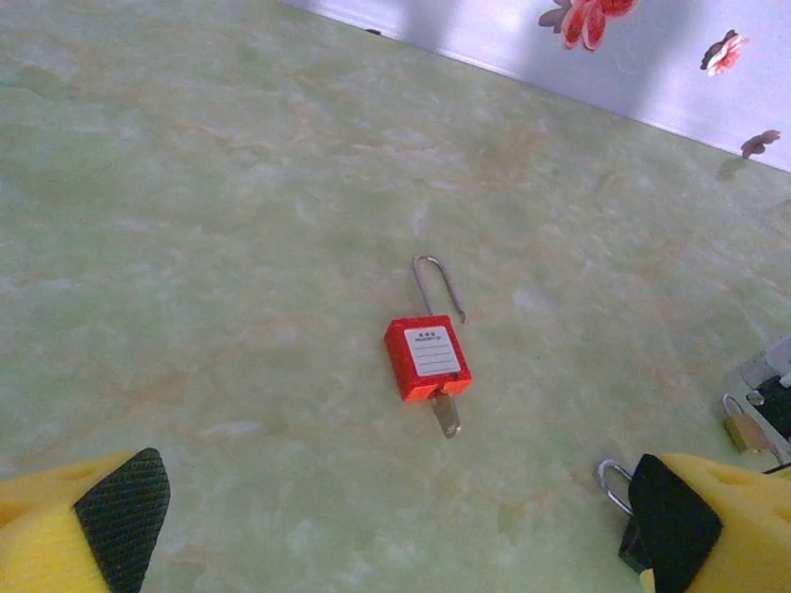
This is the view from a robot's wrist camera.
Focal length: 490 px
To reach the red padlock at 424,349, the hand has to go right.
To be in line with the brass padlock at 748,437, the fingertips should slide 240mm right.
Along the gripper's pointing direction, the brass padlock at 748,437 lies ahead of the fingertips by 179mm.
The axial distance from the jaws to the red padlock at 424,349 is 162mm.
